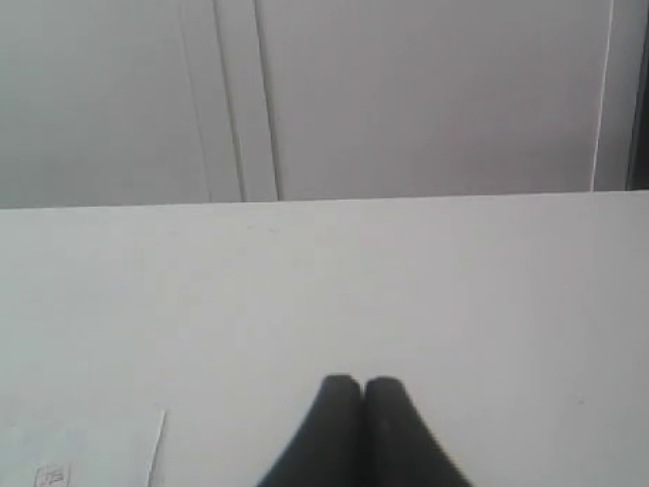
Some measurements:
What depth does the camera see the spot at (75, 327) at?
[A] 303 mm
[B] 1097 mm
[C] 576 mm
[D] 159 mm
Answer:
[C] 576 mm
Please give distance of the spot at (75, 327) from the spot at (192, 82).
[A] 679 mm
[B] 1223 mm
[C] 377 mm
[D] 2201 mm
Answer:
[C] 377 mm
How far is it from the spot at (245, 222) over to the spot at (600, 116)?
[A] 112 mm
[B] 433 mm
[C] 220 mm
[D] 57 mm
Answer:
[B] 433 mm
Is the spot at (192, 82) at less than 2000 mm from the camera?
[A] Yes
[B] No
Answer:
[A] Yes
Of the spot at (318, 157) and the spot at (245, 222), which sits deeper in the scene?
[A] the spot at (245, 222)
[B] the spot at (318, 157)
Answer:
[B] the spot at (318, 157)
Estimate the camera's range to the spot at (610, 150).
[A] 501 mm
[B] 826 mm
[C] 304 mm
[D] 185 mm
Answer:
[B] 826 mm
